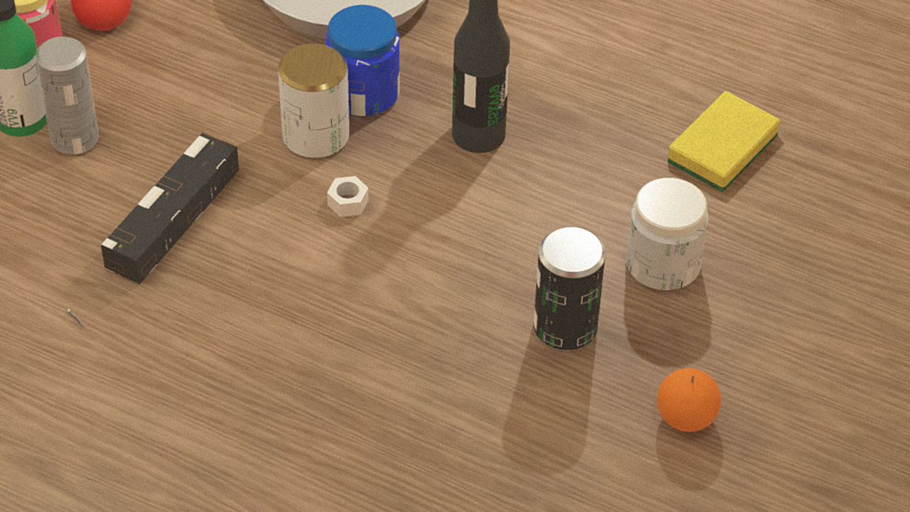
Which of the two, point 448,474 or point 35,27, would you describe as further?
point 35,27

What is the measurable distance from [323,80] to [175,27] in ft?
0.96

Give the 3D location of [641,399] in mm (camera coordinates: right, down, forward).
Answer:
(187, 143, 2130)

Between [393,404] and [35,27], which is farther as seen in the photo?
[35,27]

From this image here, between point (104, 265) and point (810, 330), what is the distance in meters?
0.74

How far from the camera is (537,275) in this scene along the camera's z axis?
6.951ft

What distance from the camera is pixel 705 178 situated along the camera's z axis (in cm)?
232.2

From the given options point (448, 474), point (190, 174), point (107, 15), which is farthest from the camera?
point (107, 15)

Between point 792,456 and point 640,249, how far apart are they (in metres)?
0.27

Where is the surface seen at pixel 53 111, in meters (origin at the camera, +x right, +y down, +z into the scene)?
(-0.431, -0.155, 2.289)

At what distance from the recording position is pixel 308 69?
227.8cm

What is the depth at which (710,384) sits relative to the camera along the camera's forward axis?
6.814ft

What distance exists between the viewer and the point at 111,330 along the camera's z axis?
217.7 cm

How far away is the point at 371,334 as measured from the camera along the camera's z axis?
2.18 meters

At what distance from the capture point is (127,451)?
6.813 ft

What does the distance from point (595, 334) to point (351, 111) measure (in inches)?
16.06

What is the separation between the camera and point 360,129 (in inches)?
93.49
